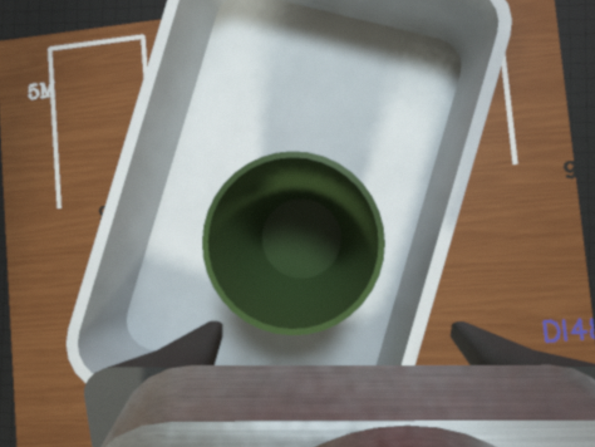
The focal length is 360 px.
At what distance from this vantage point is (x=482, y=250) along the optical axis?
0.805 feet

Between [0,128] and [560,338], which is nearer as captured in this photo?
[560,338]

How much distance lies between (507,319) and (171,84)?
27.0cm

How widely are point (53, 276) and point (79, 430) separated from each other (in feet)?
0.371

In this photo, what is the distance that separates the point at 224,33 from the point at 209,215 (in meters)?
0.160

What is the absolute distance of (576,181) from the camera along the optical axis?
0.243 metres

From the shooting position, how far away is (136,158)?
21.1 centimetres

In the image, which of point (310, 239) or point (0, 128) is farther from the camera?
point (0, 128)

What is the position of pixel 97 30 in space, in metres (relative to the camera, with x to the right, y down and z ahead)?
(-0.152, -0.146, 0.267)

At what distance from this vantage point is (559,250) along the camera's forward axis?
242 millimetres

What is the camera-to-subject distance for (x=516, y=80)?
24.6 cm

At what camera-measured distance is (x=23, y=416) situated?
26.5 centimetres

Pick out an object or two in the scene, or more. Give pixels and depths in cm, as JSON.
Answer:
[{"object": "cup", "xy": [293, 242], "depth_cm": 24.7}, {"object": "bin", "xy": [299, 88], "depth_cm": 25.3}]

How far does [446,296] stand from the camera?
0.808 feet

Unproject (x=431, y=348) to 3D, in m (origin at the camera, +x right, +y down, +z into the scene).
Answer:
(0.091, 0.085, 0.246)

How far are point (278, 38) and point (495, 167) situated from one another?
177mm

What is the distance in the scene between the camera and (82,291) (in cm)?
20.6
